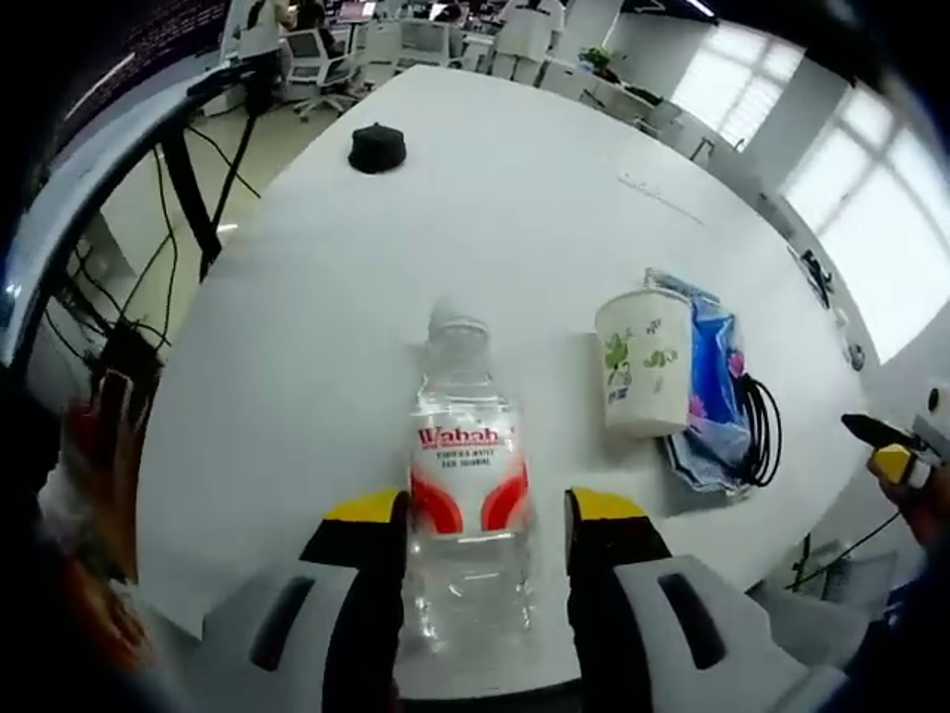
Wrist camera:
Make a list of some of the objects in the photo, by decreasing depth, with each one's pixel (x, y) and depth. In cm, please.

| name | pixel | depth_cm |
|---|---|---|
| black cap | [377, 149] | 25.9 |
| blue plastic packet | [717, 438] | 17.9 |
| white paper cup | [644, 336] | 16.9 |
| clear plastic water bottle | [465, 502] | 10.4 |

